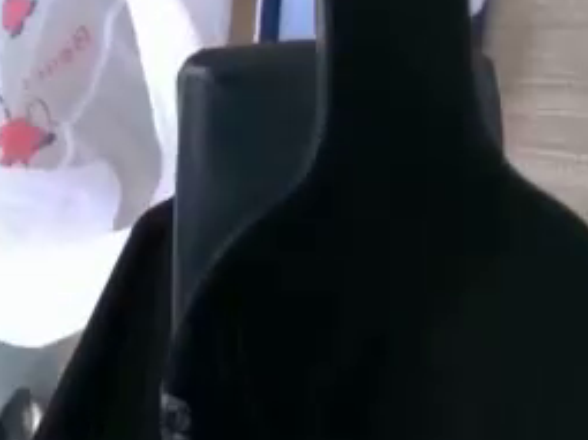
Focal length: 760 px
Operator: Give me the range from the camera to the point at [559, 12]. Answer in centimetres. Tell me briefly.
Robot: About 36.8 centimetres from the camera.
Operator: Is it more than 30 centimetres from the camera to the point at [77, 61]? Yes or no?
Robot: Yes
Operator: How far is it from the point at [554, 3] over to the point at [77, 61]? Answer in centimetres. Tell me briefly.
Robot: Around 33.0 centimetres.
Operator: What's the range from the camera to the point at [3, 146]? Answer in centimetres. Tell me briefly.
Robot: Maybe 53.6 centimetres.
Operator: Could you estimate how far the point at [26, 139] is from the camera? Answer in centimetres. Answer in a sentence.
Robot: It's roughly 54.7 centimetres from the lens.
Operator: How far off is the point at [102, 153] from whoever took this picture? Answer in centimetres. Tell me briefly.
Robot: 51.6 centimetres from the camera.
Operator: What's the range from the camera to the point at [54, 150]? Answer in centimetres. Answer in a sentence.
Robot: The depth is 53.5 centimetres.
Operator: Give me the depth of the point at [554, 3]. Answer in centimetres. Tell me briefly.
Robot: About 37.0 centimetres from the camera.
